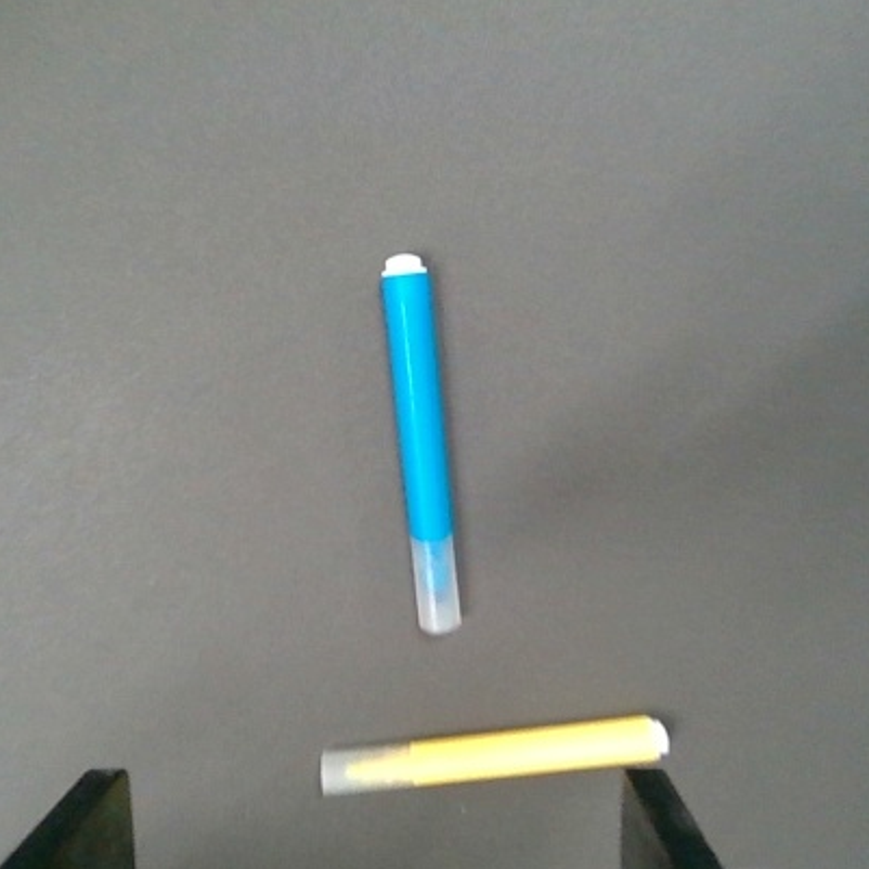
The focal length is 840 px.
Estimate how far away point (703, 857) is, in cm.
11.7
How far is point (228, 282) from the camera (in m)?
0.29
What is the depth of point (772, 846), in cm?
33.6
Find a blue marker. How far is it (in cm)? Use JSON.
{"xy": [406, 293], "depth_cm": 27.8}
